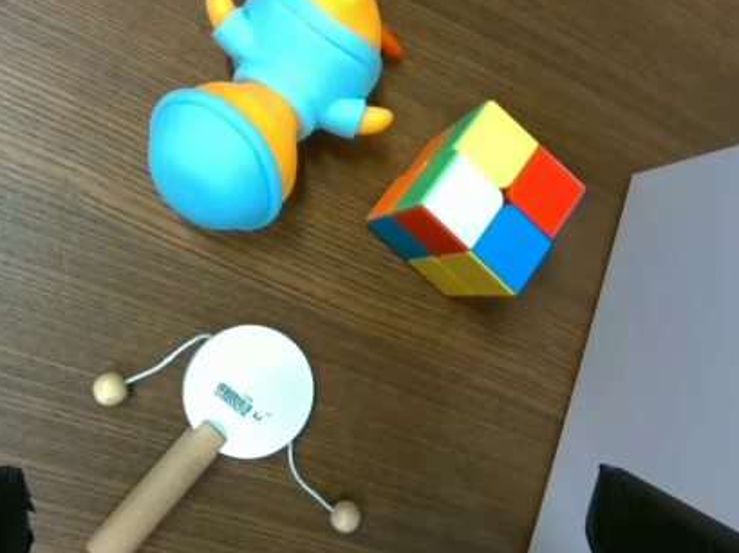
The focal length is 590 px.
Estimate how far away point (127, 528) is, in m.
0.200
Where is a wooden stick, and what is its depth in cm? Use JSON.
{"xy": [192, 452], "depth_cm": 21.0}
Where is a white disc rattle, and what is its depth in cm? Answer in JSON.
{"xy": [248, 384], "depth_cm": 22.1}
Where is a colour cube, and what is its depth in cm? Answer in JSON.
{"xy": [468, 215], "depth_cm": 20.2}
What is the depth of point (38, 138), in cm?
21.4
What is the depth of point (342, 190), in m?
0.244
